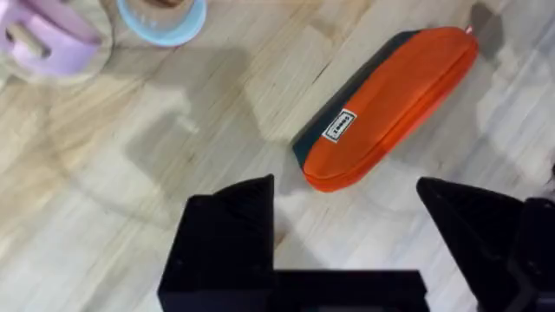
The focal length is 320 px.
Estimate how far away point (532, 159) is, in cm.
47.4
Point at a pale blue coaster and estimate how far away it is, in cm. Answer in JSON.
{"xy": [174, 37], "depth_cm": 30.7}
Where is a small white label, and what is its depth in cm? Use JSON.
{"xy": [338, 126], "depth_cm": 32.6}
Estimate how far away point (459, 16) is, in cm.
40.5
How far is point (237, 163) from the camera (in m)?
0.35
